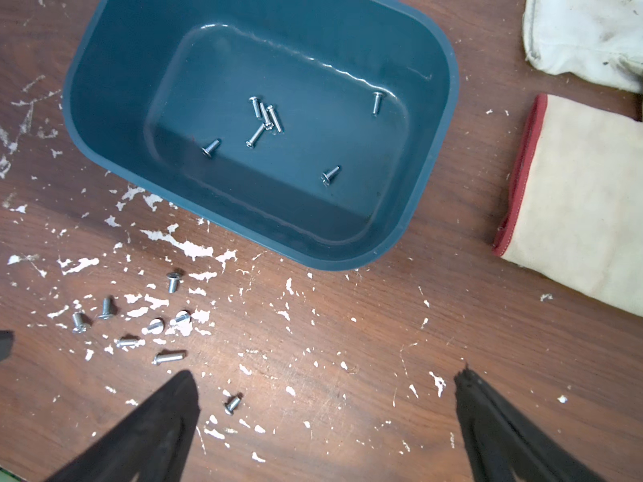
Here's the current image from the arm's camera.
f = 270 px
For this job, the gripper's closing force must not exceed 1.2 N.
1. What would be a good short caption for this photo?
Loose screws in and around a teal bin on a worn tabletop.
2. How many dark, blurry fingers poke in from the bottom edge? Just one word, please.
Two
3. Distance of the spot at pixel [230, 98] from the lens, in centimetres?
23.9 cm
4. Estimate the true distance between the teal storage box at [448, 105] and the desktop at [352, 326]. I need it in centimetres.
16.3 cm
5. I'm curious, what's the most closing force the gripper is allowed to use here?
The gripper may use at most 1.2 N of closing force.
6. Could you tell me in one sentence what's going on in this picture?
Small metal screws lie on a scuffed brown wood-look surface and inside a teal bin, with pale fabric items off to the right and dark gripper fingers at the bottom.
